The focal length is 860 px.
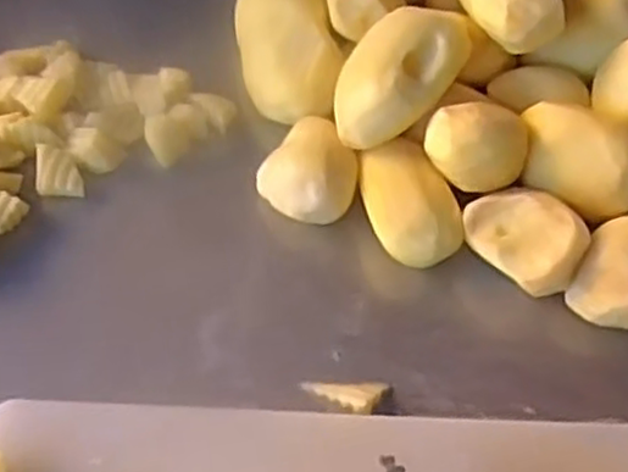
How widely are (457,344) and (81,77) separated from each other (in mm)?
319

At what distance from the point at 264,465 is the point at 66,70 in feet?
1.015

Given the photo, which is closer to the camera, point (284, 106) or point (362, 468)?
point (362, 468)

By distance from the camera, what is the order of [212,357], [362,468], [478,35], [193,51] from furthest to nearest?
[193,51] → [478,35] → [212,357] → [362,468]

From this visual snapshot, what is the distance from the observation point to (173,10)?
2.249ft

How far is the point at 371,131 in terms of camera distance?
540mm

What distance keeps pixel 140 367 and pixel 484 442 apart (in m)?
0.214

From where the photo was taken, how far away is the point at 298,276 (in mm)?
558

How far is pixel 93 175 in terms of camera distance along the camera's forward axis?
1.897 feet

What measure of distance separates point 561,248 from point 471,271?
0.224 feet

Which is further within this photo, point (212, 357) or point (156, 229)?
point (156, 229)

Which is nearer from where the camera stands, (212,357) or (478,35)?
(212,357)

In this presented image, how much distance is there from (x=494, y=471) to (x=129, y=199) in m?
0.301

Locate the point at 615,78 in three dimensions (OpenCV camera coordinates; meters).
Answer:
(0.199, -0.104, 0.570)

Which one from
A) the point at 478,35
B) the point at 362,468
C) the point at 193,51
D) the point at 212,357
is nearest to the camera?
the point at 362,468

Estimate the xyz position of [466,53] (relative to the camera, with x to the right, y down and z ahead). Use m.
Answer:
(0.102, -0.122, 0.574)

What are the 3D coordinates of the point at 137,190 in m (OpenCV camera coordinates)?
(-0.122, -0.031, 0.590)

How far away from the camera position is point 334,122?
0.572 metres

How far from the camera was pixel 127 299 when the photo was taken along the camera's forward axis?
573 mm

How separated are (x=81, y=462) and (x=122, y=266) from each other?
0.517ft

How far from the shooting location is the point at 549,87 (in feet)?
1.996

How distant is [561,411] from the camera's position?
0.532 metres

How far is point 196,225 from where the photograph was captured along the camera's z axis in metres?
0.595
